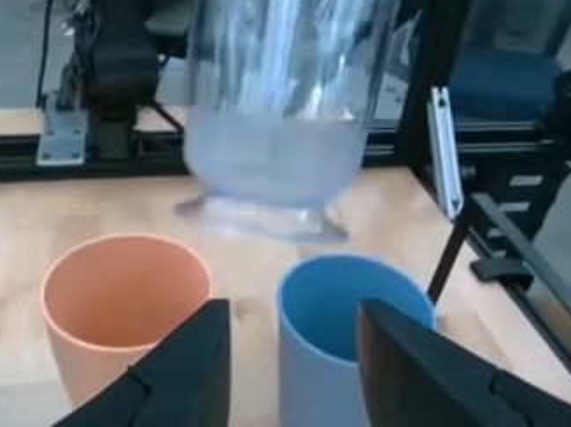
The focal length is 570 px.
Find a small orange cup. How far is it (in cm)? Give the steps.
Location: (125, 310)
Endpoints: (51, 348), (178, 242)
Apparent size = sqrt((178 - 51)^2 + (348 - 242)^2) = 165 px
Real size ≈ 7.9 cm
Distance = focal length * real size / apparent size = 570 * 7.9 / 165 = 27.3 cm
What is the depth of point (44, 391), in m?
0.416
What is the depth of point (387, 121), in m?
0.775
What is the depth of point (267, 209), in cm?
19.9
